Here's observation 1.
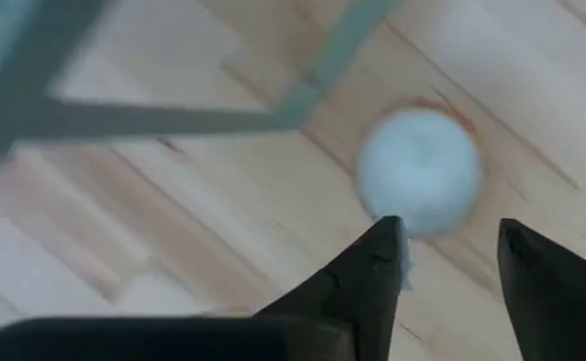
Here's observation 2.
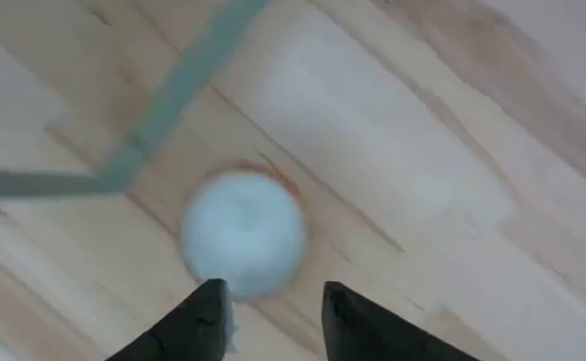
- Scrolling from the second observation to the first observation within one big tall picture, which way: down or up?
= down
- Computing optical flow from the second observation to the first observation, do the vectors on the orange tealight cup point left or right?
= right
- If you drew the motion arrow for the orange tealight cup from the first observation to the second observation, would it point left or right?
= left
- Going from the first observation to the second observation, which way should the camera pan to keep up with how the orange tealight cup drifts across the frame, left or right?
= left
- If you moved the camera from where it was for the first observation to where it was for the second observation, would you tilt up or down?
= up
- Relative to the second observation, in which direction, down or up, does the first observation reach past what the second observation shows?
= down
